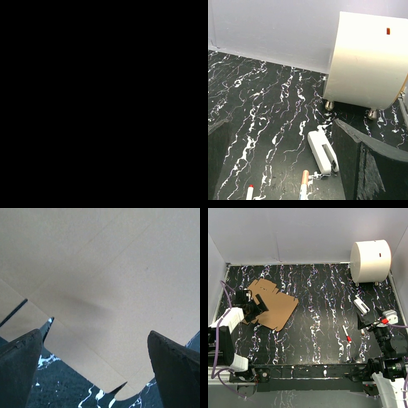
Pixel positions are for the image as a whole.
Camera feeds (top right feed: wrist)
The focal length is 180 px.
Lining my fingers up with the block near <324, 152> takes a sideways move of 8.3 cm right.
